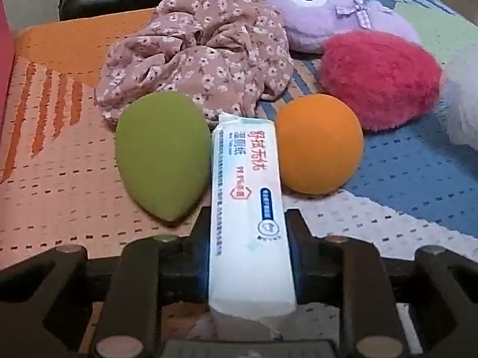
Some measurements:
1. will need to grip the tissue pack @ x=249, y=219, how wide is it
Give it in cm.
2.1 centimeters.
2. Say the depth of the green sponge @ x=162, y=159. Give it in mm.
167 millimeters.
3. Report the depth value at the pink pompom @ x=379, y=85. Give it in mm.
202 millimeters.
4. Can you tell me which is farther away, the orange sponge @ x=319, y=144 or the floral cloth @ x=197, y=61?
The floral cloth.
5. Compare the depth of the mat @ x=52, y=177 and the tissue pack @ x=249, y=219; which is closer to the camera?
The tissue pack.
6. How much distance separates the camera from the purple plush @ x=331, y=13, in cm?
26.2 centimeters.
